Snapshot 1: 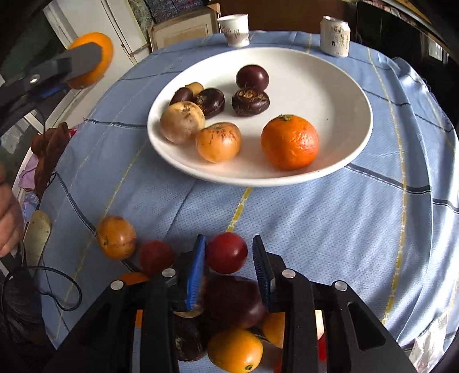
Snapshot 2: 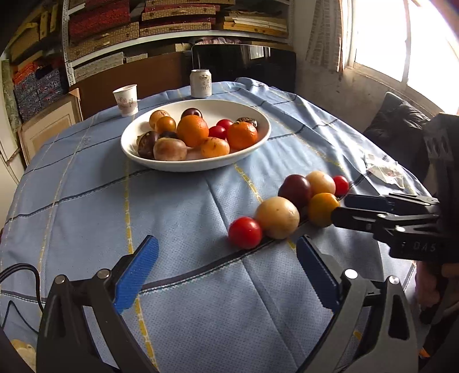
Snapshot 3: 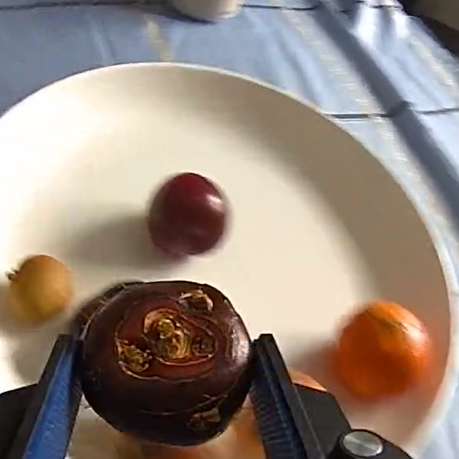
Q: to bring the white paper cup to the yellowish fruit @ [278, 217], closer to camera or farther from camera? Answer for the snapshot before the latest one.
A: closer
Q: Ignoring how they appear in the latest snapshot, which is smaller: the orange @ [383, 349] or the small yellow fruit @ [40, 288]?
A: the small yellow fruit
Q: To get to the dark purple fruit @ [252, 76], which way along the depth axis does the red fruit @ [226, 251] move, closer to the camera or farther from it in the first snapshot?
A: farther
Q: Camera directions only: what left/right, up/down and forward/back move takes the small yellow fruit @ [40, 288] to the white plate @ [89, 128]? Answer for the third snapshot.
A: right: 0.3 inches, up: 3.1 inches, forward: 3.1 inches
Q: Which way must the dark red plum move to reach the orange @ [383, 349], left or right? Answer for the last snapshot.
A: right
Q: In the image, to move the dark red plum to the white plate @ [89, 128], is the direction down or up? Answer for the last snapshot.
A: up
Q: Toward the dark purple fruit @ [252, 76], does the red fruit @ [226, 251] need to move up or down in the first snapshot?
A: up
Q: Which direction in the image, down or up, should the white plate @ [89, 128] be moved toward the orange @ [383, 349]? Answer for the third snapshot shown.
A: down
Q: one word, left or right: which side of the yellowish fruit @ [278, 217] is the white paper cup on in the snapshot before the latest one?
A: left
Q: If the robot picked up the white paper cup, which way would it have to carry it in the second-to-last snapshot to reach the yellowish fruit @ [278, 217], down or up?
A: down
